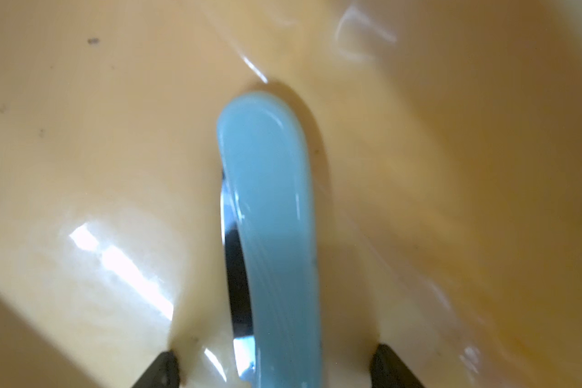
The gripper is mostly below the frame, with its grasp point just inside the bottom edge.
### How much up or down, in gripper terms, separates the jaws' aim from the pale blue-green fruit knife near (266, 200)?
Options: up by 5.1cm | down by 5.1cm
up by 5.1cm

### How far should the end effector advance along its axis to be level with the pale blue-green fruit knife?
0.7cm

